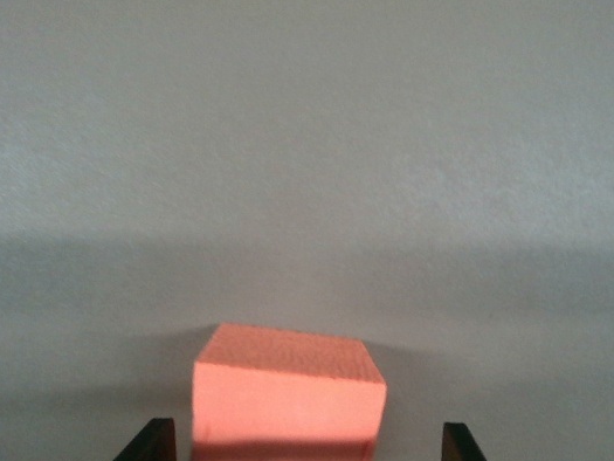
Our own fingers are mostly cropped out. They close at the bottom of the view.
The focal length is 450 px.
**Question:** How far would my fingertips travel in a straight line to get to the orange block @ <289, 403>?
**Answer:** Roughly 4.1 centimeters.

